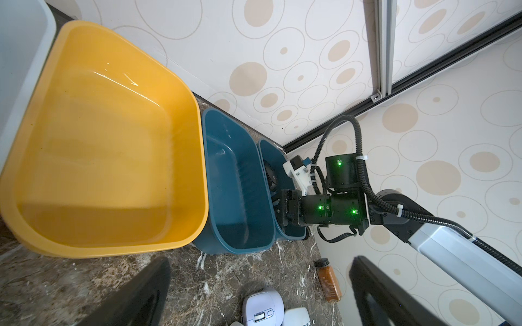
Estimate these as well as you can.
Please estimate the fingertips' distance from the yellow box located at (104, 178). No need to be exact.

22 centimetres

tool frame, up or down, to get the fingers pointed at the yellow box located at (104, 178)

down

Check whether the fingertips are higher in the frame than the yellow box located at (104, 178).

no

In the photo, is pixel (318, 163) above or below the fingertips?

above

